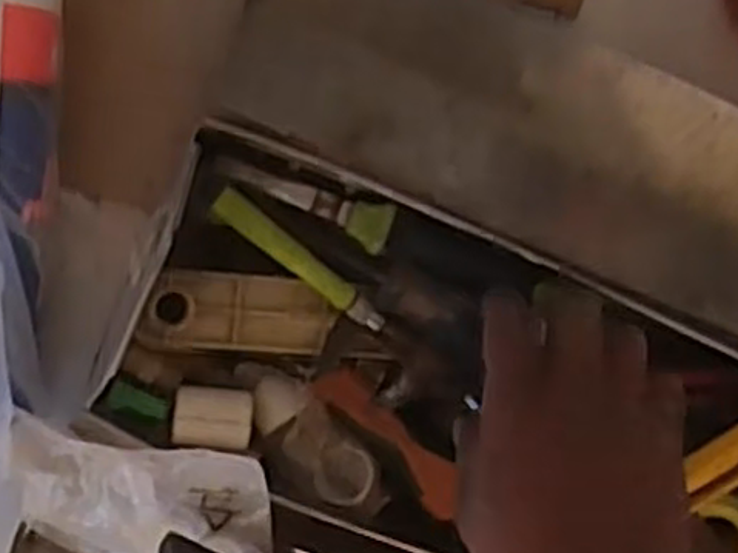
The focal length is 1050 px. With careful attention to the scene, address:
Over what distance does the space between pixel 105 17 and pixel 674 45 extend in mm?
306

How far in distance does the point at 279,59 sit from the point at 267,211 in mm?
78

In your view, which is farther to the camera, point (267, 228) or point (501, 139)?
point (501, 139)

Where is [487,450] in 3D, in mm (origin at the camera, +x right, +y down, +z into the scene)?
(47, 69, 418)

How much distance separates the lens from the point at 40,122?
0.465 meters

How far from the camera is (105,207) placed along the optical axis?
0.517m

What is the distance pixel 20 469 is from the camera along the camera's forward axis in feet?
1.516

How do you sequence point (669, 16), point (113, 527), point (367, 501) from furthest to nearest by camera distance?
point (669, 16) > point (367, 501) > point (113, 527)

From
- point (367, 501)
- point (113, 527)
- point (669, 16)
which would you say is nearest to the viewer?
point (113, 527)

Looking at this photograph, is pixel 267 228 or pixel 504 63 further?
pixel 504 63

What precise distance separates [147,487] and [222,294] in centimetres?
9.7

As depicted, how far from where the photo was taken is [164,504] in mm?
443

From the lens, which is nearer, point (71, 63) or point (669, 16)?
point (71, 63)

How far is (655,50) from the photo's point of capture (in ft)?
1.894

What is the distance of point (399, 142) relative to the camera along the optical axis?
20.28 inches

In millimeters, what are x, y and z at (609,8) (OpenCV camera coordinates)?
(129, -144, 565)

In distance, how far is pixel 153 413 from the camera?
487mm

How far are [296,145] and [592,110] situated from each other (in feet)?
0.561

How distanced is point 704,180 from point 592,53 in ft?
0.308

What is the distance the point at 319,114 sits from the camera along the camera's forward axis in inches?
19.85

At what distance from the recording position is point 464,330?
1.596 feet

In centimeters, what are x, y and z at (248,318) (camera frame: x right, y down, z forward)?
(-5.7, 2.0, 49.2)

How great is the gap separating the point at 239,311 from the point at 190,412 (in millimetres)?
52
